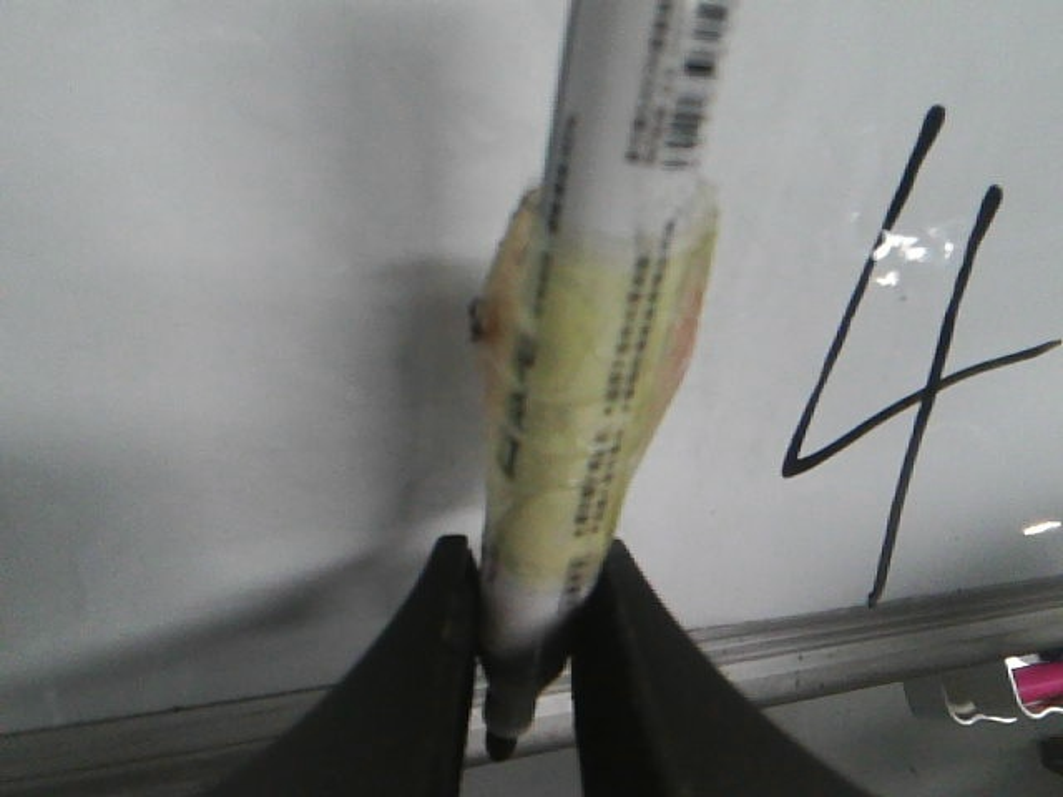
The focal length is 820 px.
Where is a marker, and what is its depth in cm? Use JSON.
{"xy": [588, 311], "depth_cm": 7.9}
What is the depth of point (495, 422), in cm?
9.2
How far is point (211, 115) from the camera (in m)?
0.111
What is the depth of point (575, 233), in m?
0.076
